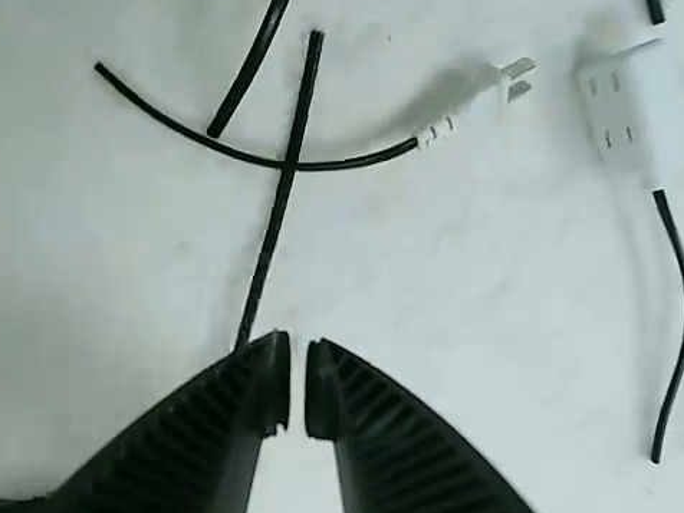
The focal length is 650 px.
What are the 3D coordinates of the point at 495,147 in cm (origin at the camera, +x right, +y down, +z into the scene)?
(6.1, -4.3, 26.0)

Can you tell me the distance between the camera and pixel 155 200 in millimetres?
238

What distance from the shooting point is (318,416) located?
4.95 inches

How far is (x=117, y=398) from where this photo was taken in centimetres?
24.4

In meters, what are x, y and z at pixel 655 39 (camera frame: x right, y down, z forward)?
(0.125, -0.087, 0.264)

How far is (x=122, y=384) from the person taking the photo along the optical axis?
24.3cm

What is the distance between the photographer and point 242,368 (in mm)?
121

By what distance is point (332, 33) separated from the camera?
0.795ft

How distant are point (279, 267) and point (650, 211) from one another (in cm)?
15.8

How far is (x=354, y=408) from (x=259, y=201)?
0.478ft

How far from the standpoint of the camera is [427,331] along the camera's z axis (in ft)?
0.867

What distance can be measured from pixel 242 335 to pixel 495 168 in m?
0.120

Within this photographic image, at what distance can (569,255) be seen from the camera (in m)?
0.272

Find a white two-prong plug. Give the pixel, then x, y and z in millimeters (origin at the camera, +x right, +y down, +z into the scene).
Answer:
(480, 88), at (54, -65, 256)

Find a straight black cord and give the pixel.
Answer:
(279, 190)

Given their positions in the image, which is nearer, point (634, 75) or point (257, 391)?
point (257, 391)

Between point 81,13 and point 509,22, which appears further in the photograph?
point 509,22

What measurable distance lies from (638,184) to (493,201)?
0.212 feet

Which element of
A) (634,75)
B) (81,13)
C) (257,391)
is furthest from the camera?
(634,75)
